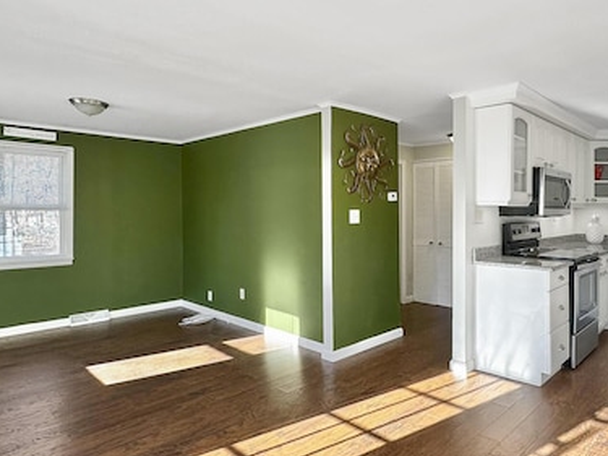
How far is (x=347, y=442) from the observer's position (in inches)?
110

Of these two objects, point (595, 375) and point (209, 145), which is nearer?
point (595, 375)

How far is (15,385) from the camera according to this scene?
4194mm

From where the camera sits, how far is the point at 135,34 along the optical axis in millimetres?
3002

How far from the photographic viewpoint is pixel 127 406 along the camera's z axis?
11.8 ft

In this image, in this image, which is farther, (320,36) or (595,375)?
(595,375)

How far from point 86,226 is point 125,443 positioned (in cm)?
391

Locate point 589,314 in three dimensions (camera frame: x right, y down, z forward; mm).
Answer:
(2633, 790, 4031)

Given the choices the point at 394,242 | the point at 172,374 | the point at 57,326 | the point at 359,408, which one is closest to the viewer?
the point at 359,408

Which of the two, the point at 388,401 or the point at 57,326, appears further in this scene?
the point at 57,326

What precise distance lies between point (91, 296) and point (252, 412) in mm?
3793

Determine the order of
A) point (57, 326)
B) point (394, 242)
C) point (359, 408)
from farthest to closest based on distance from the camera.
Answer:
point (57, 326), point (394, 242), point (359, 408)

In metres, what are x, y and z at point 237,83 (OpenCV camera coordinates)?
(-0.48, -1.11, 3.95)

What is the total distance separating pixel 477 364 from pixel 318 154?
7.95 feet

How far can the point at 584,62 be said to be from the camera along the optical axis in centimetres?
301

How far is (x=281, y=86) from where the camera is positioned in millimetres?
3984

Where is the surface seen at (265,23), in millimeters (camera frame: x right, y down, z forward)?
(-184, -1084, 2711)

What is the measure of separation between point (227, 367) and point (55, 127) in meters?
3.63

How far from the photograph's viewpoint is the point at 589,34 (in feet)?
8.39

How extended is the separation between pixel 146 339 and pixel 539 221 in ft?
14.5

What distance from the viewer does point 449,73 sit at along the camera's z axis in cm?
338

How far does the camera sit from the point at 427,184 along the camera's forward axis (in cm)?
675

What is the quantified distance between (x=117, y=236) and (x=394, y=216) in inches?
143
